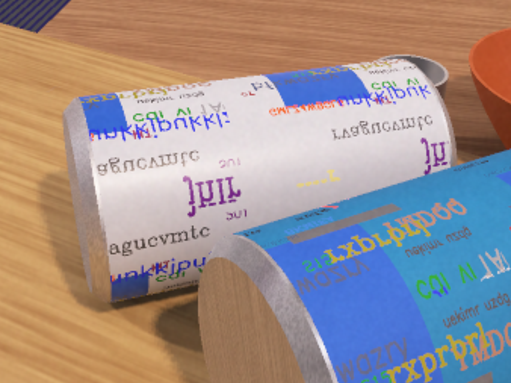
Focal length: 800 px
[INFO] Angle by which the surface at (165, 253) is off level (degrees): 89 deg
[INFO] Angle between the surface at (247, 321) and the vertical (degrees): 0 deg
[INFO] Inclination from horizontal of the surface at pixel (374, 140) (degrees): 48 deg
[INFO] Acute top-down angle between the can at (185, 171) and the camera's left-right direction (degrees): 18 deg
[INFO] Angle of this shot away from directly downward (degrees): 55 deg
